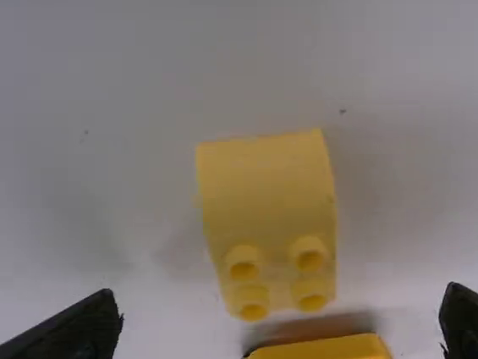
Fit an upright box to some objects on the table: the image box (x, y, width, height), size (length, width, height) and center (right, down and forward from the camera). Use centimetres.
1. yellow toy block: [196, 129, 140, 192]; [4.5, 3.2, 2.3]; [0.9, 1.4, 8.9] cm

